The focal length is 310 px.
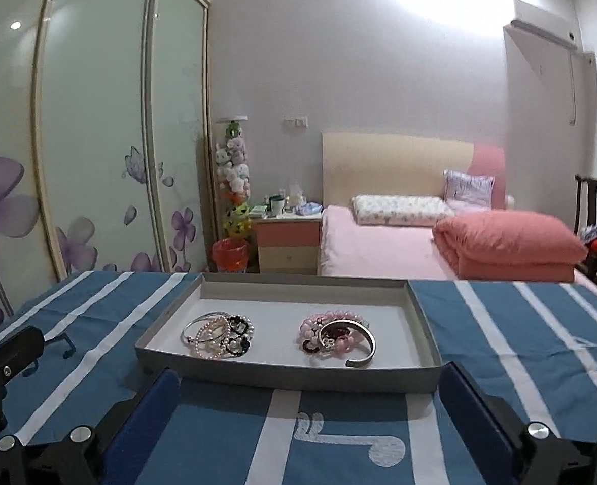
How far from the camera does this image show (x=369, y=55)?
2.054 m

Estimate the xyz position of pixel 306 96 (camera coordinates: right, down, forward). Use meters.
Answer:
(0.049, -1.117, 2.202)

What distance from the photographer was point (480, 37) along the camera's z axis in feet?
6.123

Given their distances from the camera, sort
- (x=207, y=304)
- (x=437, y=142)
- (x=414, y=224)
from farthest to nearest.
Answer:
(x=437, y=142)
(x=414, y=224)
(x=207, y=304)

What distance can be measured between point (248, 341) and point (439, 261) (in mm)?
1269

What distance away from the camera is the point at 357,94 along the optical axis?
7.080ft

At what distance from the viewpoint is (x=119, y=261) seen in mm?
1317

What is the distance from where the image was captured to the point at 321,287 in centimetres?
46.8

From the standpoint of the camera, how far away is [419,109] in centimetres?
213.8

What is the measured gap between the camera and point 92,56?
3.127ft

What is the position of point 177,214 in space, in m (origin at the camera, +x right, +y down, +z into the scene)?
(-0.761, -0.190, 1.879)

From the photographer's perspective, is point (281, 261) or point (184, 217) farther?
point (281, 261)

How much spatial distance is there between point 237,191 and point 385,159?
1106 mm

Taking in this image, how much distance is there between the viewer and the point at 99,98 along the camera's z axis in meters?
1.072

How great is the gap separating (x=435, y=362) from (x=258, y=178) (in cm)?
226.6

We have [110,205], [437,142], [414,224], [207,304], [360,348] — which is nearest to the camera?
[360,348]

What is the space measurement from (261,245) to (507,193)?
82.13 inches

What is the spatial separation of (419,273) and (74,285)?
49.15 inches

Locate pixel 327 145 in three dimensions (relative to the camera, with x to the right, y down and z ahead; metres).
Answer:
(0.208, -0.722, 2.241)

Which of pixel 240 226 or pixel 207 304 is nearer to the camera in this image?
pixel 207 304

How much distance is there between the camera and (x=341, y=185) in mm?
2298

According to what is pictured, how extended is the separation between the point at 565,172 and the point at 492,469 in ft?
10.619

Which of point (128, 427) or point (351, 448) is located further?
point (351, 448)
